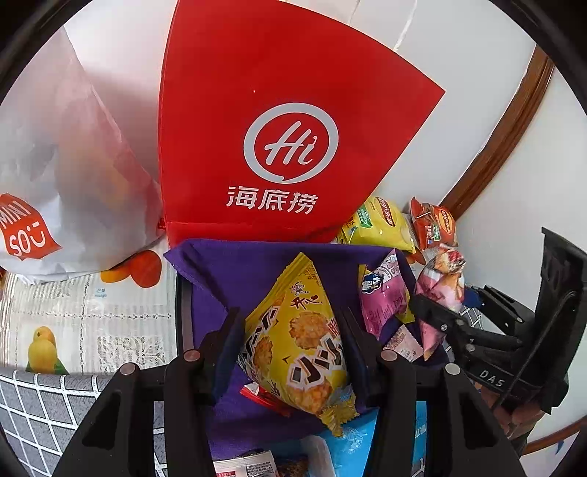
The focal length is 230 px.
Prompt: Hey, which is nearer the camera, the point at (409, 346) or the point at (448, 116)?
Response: That would be the point at (409, 346).

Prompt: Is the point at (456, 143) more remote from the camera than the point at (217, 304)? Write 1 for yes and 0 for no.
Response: 1

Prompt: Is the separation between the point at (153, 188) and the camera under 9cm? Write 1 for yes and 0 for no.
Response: 0

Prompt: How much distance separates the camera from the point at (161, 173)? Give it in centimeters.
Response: It's about 16.5cm away.

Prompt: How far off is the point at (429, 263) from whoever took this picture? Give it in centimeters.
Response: Estimated at 16.1cm.

